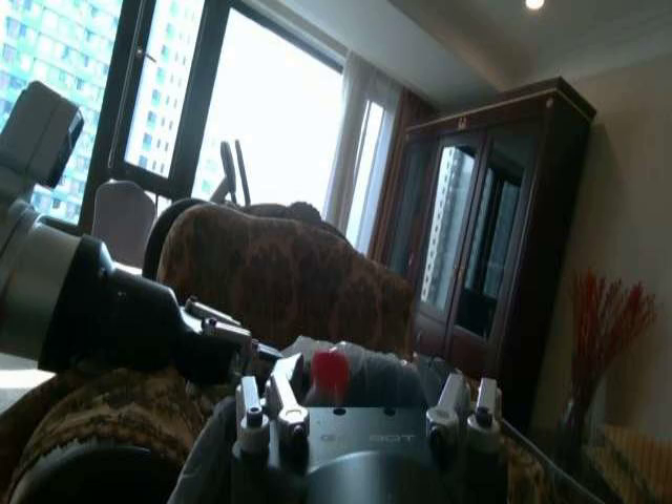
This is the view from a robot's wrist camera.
Depth of the spot at pixel [343, 160] from the viewer? I need it in feet.
9.4

Depth of the spot at pixel [548, 352] from the viewer? I need it in feet.
6.0

Depth of the spot at pixel [217, 252] from the viewer? I need it in feet.
3.3

Depth of the spot at pixel [521, 315] from the viewer? I need it in feet.
5.7

Depth of the spot at pixel [272, 44] from the viewer? I need it in feet.
9.2

Depth of the spot at pixel [648, 331] from the viewer? I need it in feet.
4.8

